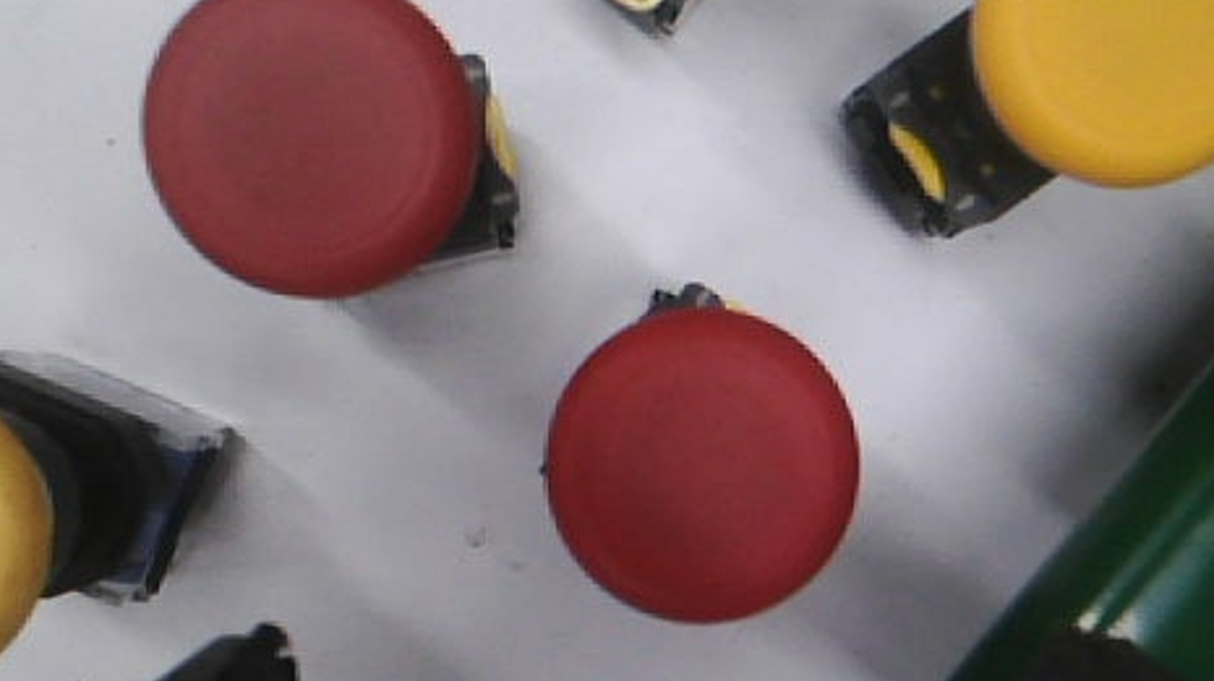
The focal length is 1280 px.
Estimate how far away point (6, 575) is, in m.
0.151
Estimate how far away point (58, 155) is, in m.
0.221
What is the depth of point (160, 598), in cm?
22.7
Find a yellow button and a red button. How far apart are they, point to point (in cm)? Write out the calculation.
Yellow button: pixel (1136, 6), depth ≈ 15.4 cm
Red button: pixel (311, 116), depth ≈ 14.9 cm
Gap in the image plane ≈ 9.8 cm
Depth gap = 15.4 - 14.9 = 0.5 cm
Total distance = √(gap in the image plane² + depth gap²) = √(9.8² + 0.5²) = 9.8 cm
